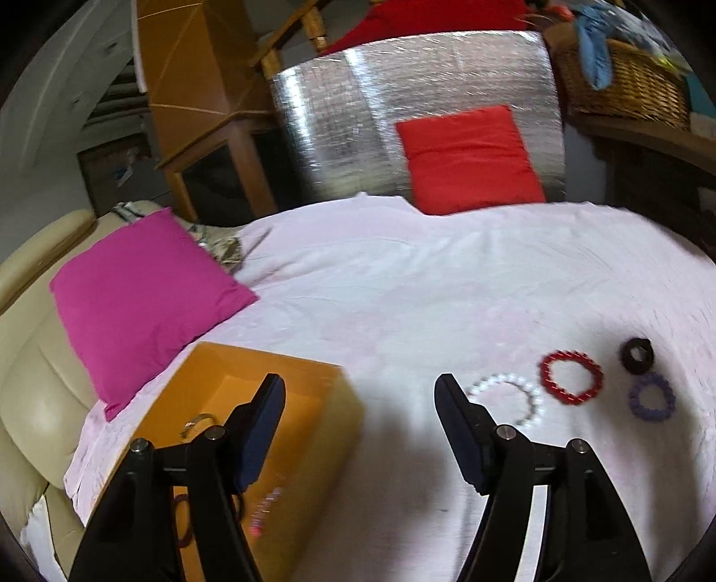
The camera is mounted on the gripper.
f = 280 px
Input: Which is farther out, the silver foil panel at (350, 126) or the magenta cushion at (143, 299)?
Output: the silver foil panel
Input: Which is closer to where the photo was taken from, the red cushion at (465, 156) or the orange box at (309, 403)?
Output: the orange box
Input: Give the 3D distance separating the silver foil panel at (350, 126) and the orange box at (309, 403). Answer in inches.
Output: 36.6in
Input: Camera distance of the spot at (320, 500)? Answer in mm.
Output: 162mm
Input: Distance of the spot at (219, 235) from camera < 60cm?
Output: no
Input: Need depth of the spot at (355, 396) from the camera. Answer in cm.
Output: 21.2cm
